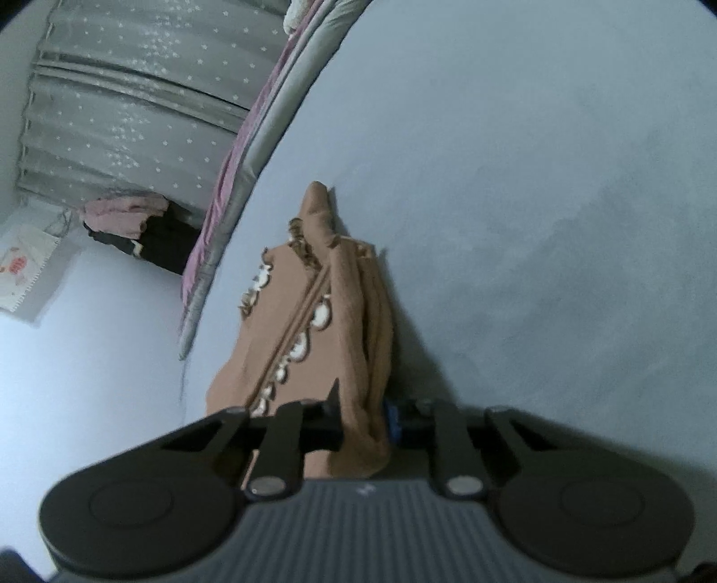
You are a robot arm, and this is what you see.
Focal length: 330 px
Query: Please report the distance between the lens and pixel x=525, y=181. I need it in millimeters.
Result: 129 millimeters
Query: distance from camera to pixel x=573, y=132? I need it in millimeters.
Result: 109 millimeters
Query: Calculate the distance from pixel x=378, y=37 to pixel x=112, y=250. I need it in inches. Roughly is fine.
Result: 110 inches
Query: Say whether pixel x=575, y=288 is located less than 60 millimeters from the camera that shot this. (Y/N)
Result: N
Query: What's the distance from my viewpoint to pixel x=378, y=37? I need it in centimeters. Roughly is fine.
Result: 38 centimeters
